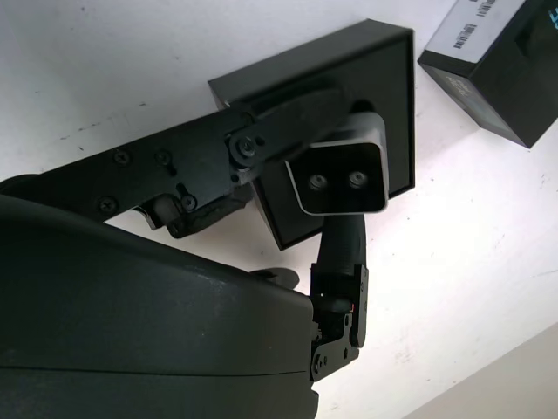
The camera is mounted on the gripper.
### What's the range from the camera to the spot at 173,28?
Approximately 0.143 m

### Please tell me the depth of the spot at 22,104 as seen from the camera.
Approximately 0.139 m

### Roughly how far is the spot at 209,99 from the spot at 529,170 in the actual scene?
Approximately 0.282 m

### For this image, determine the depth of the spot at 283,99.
Approximately 0.134 m

